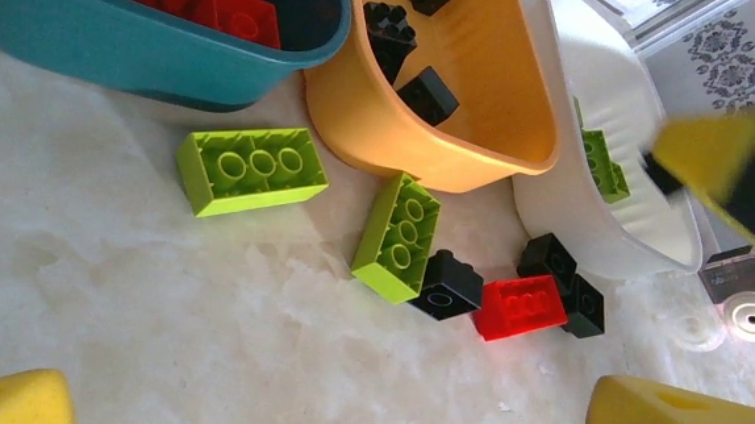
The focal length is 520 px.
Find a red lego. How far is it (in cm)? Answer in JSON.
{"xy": [520, 306], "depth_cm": 30.6}
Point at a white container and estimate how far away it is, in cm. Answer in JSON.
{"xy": [610, 91], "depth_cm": 50.0}
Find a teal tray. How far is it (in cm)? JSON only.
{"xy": [66, 25], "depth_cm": 17.6}
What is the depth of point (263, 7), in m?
0.237
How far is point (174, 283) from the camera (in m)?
0.211
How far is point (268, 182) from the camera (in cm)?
24.4
